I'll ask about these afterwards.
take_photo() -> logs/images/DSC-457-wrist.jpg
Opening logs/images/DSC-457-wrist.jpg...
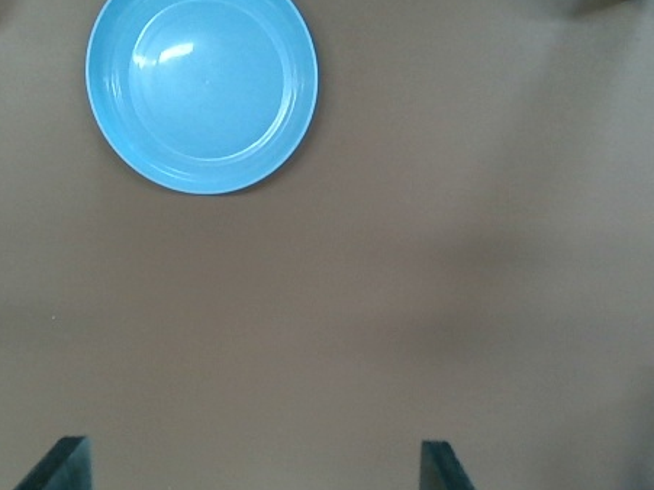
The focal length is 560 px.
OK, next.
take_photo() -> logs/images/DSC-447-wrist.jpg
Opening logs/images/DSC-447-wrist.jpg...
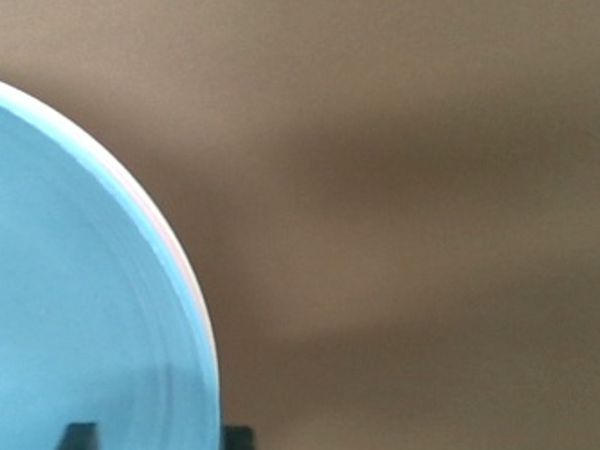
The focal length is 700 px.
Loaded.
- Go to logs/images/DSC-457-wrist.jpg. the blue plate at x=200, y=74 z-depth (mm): 495
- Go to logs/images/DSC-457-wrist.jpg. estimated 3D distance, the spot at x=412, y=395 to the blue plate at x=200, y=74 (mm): 377
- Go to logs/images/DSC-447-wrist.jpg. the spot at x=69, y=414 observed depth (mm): 225
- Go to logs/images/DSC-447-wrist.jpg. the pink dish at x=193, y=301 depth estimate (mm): 185
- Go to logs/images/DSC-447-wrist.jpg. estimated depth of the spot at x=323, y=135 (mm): 218
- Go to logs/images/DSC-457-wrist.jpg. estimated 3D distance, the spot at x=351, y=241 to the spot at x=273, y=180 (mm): 95
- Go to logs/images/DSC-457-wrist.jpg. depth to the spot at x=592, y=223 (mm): 556
